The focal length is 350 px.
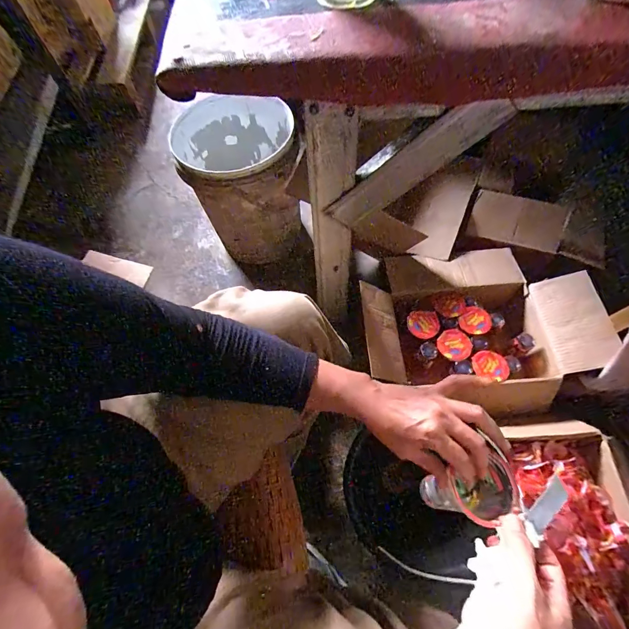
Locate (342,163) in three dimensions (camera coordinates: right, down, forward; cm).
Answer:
(4.3, -23.0, 52.6)

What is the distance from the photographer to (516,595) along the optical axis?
281 mm

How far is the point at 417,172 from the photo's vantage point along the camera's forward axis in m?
0.535

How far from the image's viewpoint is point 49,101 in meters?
1.065

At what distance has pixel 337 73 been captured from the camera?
39.4 cm

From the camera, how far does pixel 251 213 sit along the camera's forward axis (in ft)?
2.875

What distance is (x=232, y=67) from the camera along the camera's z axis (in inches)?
14.72

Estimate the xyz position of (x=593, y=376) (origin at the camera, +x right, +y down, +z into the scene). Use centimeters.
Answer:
(57.9, 12.7, 71.5)

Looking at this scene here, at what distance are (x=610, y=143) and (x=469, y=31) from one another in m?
0.596

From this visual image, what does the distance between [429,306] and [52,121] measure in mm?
1301

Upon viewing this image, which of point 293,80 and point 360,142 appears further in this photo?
point 360,142

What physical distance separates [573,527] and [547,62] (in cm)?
71.8

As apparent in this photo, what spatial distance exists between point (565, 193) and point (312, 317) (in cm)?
77.5

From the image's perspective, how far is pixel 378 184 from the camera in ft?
1.792

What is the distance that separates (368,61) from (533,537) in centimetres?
51.5

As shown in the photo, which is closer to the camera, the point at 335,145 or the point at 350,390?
the point at 350,390

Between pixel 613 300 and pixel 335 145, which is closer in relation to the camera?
pixel 335 145

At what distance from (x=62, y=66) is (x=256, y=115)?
0.700 m

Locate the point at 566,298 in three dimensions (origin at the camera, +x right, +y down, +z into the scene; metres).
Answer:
(0.561, -0.037, 0.768)

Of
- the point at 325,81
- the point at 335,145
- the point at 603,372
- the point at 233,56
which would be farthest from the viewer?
the point at 603,372

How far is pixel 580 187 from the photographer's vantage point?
2.679 feet

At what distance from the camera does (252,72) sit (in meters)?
0.381

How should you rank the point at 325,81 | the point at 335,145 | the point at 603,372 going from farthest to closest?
the point at 603,372, the point at 335,145, the point at 325,81
